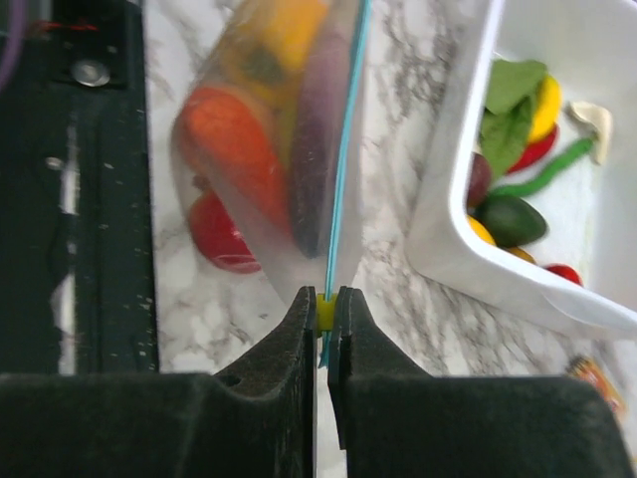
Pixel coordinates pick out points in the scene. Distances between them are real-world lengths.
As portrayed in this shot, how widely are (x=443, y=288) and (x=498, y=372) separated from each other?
0.361 ft

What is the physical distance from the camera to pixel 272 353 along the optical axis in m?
0.09

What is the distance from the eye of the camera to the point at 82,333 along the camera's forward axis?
1.225 feet

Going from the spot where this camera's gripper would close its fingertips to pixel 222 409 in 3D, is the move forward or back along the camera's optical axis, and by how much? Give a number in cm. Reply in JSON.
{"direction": "back", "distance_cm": 11.1}

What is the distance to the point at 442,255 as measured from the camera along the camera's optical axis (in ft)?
1.27

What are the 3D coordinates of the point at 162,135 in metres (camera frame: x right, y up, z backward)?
(-0.156, 0.103, -0.446)

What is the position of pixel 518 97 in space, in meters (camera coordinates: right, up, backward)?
(0.242, 0.172, -0.504)

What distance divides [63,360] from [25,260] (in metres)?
0.09

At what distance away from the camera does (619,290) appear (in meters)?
0.48

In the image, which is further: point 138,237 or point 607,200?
point 607,200

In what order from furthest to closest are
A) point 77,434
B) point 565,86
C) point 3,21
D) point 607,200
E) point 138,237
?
1. point 565,86
2. point 607,200
3. point 3,21
4. point 138,237
5. point 77,434

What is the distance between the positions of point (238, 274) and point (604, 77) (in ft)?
1.90

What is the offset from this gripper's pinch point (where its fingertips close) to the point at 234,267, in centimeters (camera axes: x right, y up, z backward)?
(-8.3, -0.7, -26.3)

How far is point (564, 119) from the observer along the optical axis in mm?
605

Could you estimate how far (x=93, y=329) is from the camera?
14.84 inches

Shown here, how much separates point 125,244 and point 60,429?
1.323ft

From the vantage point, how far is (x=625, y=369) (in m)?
0.50

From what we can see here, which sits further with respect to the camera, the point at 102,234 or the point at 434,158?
the point at 434,158

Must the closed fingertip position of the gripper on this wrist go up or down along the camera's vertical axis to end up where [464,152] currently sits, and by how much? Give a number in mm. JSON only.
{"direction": "up", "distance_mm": 91}

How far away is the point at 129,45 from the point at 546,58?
0.54 m

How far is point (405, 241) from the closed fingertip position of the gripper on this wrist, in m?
0.34

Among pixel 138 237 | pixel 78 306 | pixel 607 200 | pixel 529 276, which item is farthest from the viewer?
pixel 607 200

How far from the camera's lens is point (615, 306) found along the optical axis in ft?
1.13

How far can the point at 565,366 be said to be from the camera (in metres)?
0.48

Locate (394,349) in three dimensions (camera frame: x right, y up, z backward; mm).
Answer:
(16, -23, -90)

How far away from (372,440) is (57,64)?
20.31 inches

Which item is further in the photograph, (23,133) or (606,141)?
(606,141)
